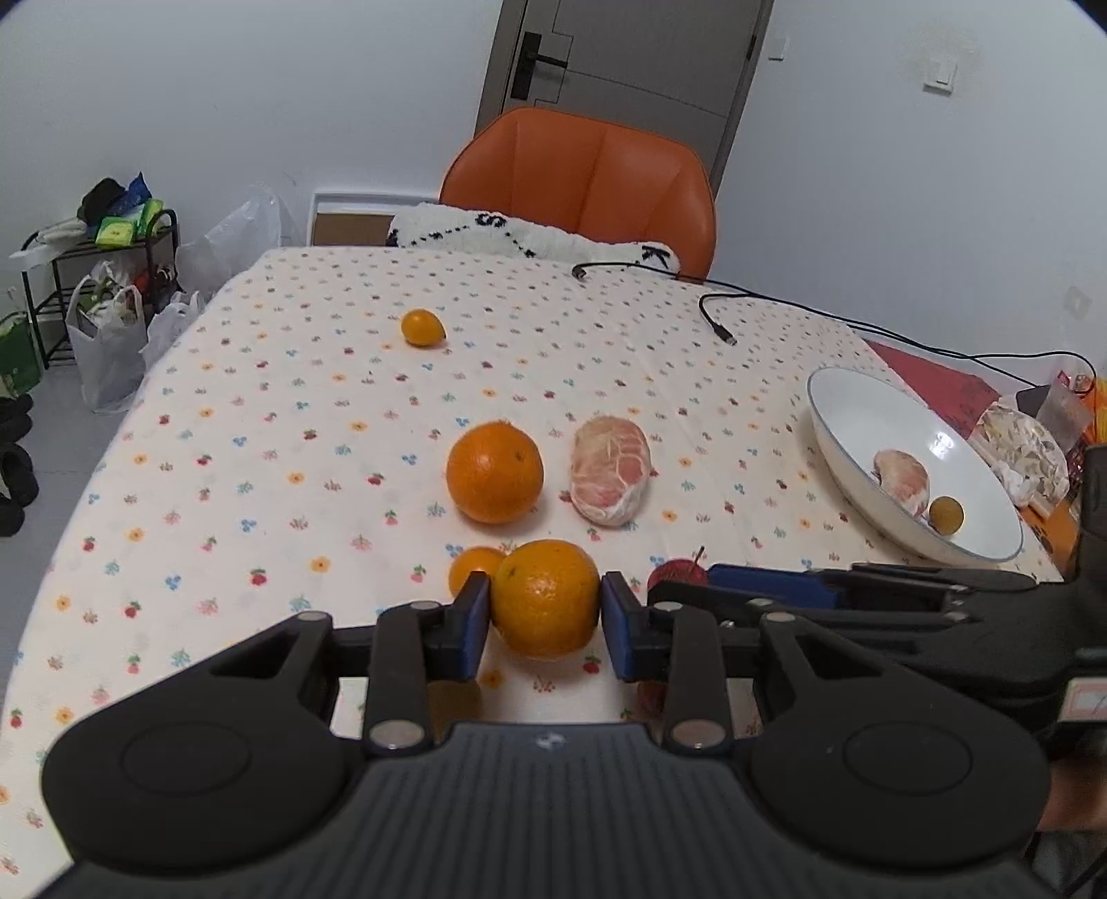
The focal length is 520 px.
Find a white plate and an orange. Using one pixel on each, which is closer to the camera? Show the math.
White plate: at (858, 413), depth ~ 35.9 cm
Orange: at (547, 585), depth ~ 14.0 cm
Depths: 14.0 < 35.9
Answer: orange
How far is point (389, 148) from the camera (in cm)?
134.4
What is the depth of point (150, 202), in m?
1.112
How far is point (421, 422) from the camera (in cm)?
26.4
